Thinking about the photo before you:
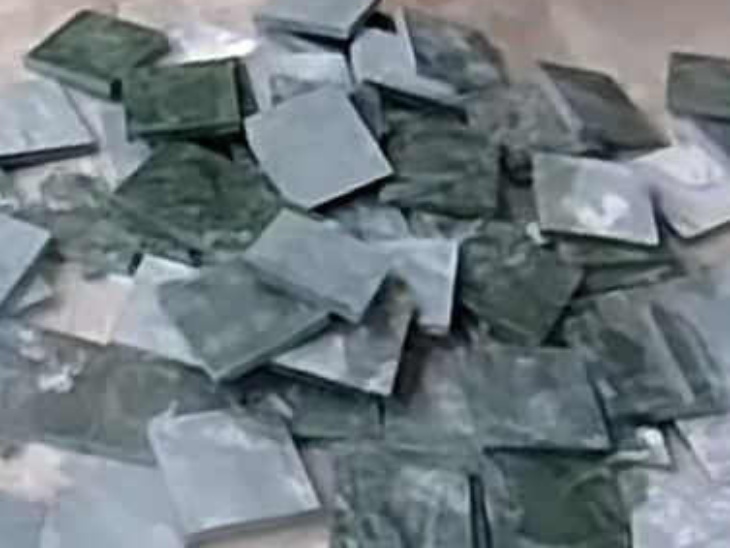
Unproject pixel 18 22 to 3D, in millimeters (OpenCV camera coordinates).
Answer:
(-163, -119, 711)

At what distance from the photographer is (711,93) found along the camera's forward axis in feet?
2.420

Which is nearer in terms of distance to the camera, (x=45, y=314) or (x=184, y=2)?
(x=45, y=314)

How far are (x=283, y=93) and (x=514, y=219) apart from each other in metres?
0.112

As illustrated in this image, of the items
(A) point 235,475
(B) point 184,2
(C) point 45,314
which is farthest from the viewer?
(B) point 184,2

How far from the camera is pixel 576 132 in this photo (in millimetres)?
698

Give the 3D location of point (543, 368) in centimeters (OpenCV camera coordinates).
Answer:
(6.7, 3.6, 60.0)

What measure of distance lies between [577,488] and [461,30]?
26.6 cm

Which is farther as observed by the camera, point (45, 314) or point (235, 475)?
point (45, 314)

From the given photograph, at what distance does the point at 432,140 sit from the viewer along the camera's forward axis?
0.680 m

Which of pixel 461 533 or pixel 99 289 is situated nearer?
pixel 461 533

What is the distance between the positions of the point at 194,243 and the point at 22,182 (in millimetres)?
83

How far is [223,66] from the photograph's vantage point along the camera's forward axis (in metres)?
0.678

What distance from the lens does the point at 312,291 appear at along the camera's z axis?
1.869ft

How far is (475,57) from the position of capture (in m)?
0.732

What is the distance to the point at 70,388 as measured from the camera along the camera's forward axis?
56.3 centimetres

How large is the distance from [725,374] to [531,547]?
122 mm

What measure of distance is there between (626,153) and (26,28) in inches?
11.07

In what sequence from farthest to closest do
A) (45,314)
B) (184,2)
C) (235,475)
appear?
(184,2) > (45,314) > (235,475)

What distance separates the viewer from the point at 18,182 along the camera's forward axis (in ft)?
2.082

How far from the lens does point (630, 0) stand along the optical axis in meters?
0.795

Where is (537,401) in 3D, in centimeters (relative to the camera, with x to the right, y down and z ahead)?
(6.4, 4.8, 58.7)
